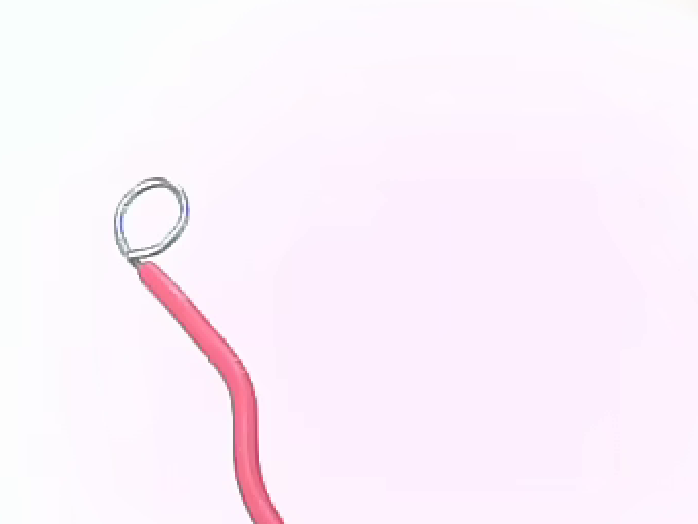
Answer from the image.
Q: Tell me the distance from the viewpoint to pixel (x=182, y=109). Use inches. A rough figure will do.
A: approx. 12in
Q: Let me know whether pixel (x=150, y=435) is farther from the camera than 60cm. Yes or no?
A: no
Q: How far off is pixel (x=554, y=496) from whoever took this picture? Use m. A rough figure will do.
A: approx. 0.24m
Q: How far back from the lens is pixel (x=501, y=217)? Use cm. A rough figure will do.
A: approx. 27cm
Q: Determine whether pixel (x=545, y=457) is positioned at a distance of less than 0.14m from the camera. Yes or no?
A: no
